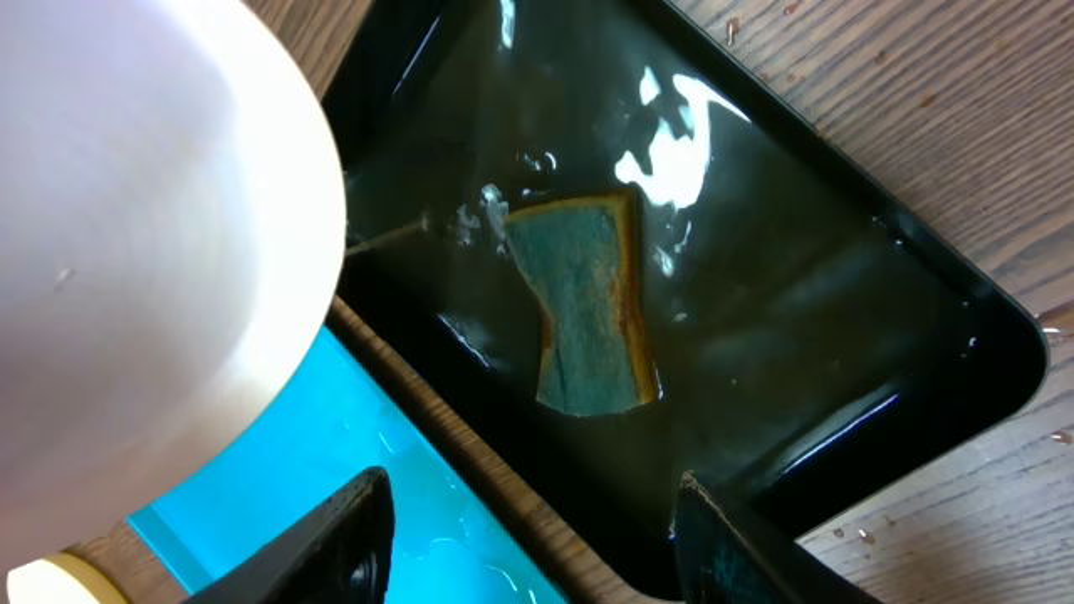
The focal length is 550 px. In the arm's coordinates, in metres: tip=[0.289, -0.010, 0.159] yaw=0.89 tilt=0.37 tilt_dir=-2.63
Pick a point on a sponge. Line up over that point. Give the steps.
Sponge: at (586, 302)
Going straight down, the gripper lands at: (658, 278)
Gap right in the picture: about -0.028 m
Gap up in the picture: about -0.008 m
Picture right, in the arm's axes = (cos(yaw), sin(yaw)) = (cos(0.89), sin(0.89)) = (0.629, 0.777)
Picture up, in the arm's axes = (-sin(yaw), cos(yaw)) = (-0.777, 0.629)
Move = gap right * picture right + gap up * picture up = -0.028 * (0.629, 0.777) + (-0.008) * (-0.777, 0.629) = (-0.011, -0.027) m
New position = tip + move = (0.289, -0.010) + (-0.011, -0.027) = (0.278, -0.037) m
Distance to move = sqrt((-0.011)^2 + (-0.027)^2) = 0.029 m
Lined up already (within 0.02 m)? 0.029 >= 0.02, so no
